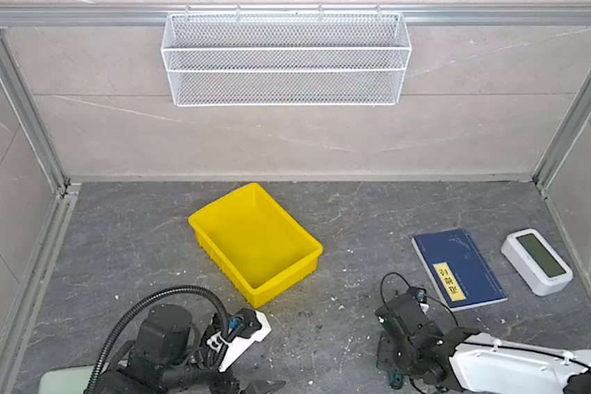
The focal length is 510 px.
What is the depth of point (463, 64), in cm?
104.0
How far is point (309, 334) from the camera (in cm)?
97.2
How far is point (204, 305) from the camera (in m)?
1.010
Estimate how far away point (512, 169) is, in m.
1.272
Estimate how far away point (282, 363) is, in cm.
93.3
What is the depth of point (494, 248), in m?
1.107
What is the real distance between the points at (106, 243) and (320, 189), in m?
0.509
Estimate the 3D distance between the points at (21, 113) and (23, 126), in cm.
3.9
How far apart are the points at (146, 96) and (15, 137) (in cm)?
29.5
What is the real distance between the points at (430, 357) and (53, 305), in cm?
73.4
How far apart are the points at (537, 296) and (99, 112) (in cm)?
100.2
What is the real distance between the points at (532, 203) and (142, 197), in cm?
92.8
